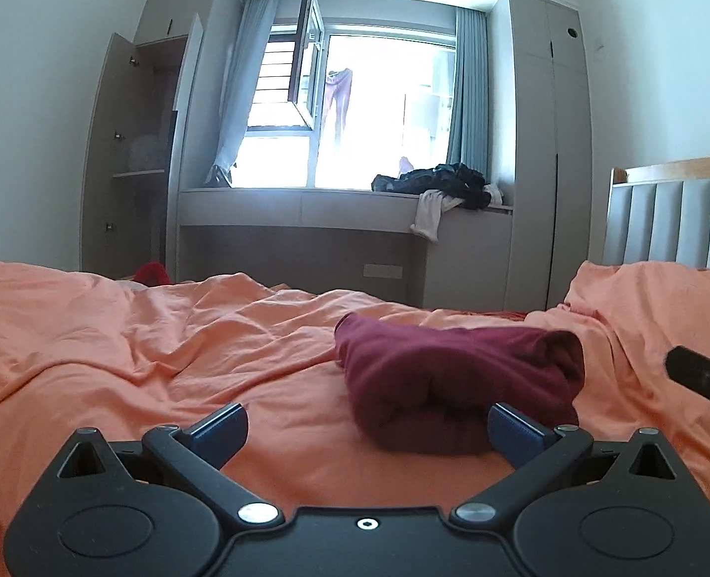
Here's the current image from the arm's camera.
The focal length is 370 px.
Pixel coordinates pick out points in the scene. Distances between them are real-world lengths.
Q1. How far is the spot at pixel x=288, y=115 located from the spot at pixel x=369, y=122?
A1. 0.60 meters

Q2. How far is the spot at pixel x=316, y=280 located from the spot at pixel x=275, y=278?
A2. 0.28 meters

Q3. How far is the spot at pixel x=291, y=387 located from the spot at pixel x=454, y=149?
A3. 2.34 meters

